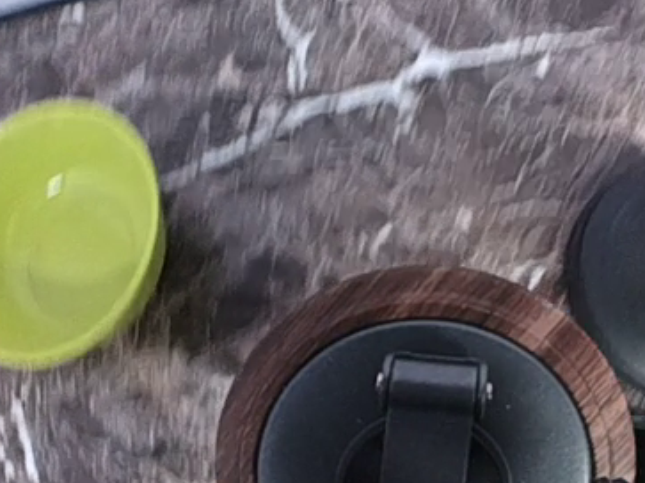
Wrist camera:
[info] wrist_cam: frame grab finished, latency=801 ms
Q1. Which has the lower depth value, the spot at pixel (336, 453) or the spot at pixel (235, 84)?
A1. The spot at pixel (336, 453).

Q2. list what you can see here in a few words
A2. green bowl, round wood-rimmed black object, dark rounded object, marbled surface

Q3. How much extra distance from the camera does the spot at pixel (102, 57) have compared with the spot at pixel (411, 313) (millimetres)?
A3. About 189 mm.

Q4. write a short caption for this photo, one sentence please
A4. a lime green bowl and a round black object with a wood-look rim sit on a dark marble-patterned surface.

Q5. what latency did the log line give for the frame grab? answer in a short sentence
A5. the latency was 801 ms.

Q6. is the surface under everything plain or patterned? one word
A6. patterned

